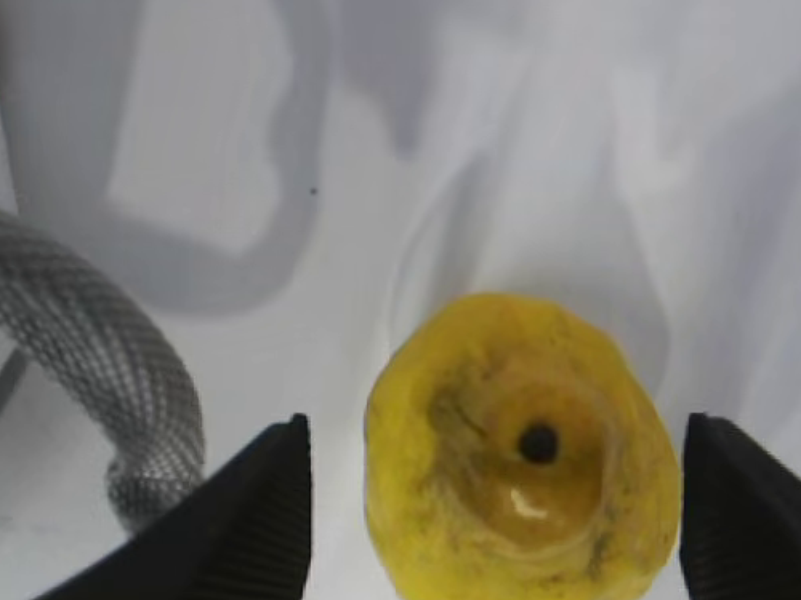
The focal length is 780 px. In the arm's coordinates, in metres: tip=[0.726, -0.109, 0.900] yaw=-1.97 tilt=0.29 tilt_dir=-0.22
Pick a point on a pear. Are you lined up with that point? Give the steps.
Pear: at (523, 464)
Going straight down, the gripper lands at: (496, 449)
Gap right in the image: about 0.004 m
Gap up in the image: about -0.003 m
Image right, in the arm's axes = (cos(yaw), sin(yaw)) = (cos(-1.97), sin(-1.97)) = (-0.389, -0.921)
Image up, in the arm's axes = (-sin(yaw), cos(yaw)) = (0.921, -0.389)
Move = gap right * image right + gap up * image up = 0.004 * (-0.389, -0.921) + (-0.003) * (0.921, -0.389) = (-0.004, -0.003) m
New position = tip + move = (0.726, -0.109) + (-0.004, -0.003) = (0.722, -0.112) m
Length of the move = sqrt((-0.004)^2 + (-0.003)^2) = 0.005 m
Lined up (within 0.02 m)? 0.005 < 0.02, so yes
